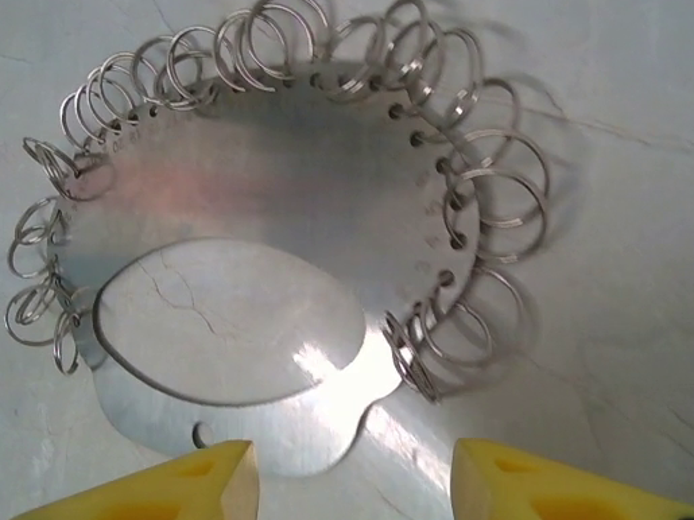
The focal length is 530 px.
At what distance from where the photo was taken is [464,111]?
0.416ft

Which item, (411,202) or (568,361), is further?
(411,202)

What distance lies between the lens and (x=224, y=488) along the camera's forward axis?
7.3cm

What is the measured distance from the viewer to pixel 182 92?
0.176 metres

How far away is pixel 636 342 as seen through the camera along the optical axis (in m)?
0.105

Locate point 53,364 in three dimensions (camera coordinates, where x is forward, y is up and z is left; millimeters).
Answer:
(210, -42, 118)

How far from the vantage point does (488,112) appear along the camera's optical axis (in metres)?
0.124

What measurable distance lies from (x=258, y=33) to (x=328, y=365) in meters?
0.103

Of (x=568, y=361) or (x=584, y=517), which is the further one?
(x=568, y=361)

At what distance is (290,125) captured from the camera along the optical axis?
0.154m

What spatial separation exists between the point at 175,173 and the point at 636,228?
0.138 meters

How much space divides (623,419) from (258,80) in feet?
0.433

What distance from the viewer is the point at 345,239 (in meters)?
0.142

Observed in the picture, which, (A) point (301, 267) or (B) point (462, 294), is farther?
(A) point (301, 267)

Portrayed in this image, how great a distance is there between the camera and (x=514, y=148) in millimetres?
120

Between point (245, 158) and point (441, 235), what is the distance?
0.068 metres

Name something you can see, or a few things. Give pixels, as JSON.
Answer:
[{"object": "keyring plate", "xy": [271, 186]}]

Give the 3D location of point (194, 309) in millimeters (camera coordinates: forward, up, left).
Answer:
(170, -16, 49)
